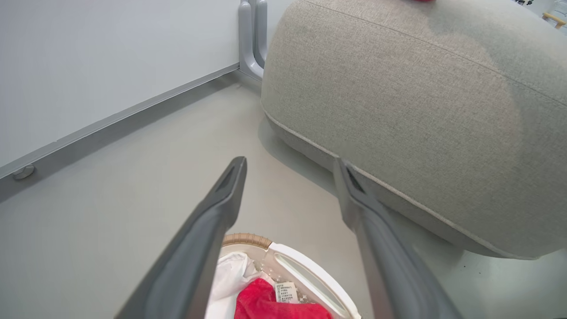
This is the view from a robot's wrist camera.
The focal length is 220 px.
- What is the distance between the camera and point (159,212)? Use mm. Tell me briefly.
- Estimated at 387 mm.
- What is the distance between the camera and point (446,52)? Use mm. Tell me briefly.
- Estimated at 251 mm.
- What is the distance between the camera and point (407,13)? Use mm. Tell me briefly.
- Estimated at 275 mm.
- What is the distance between the camera and point (402,74)? Use mm. Tell me briefly.
- Estimated at 270 mm.
- What is the distance between the camera and point (150,28)? Use mm. Tell me briefly.
- Estimated at 400 mm.
- What is the distance between the camera and point (229,118)? Use mm. Tell me briefly.
- Estimated at 585 mm.
